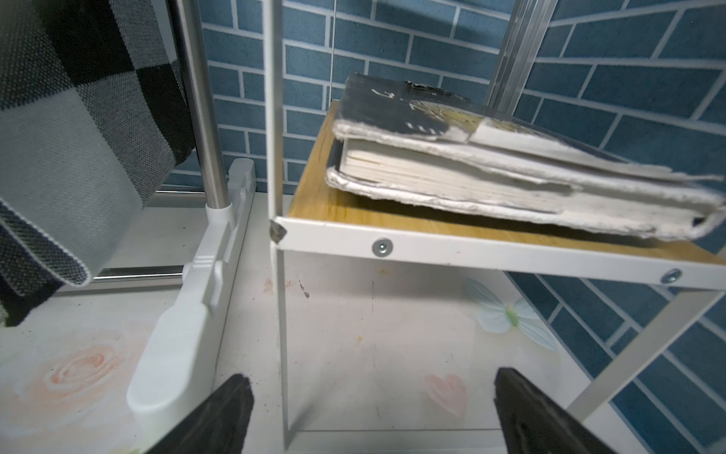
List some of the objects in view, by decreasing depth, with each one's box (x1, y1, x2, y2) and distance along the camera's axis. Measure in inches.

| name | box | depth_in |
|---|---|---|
| white metal shelf rack | [263, 0, 726, 451] | 3.7 |
| worn hardcover book | [326, 74, 726, 240] | 3.5 |

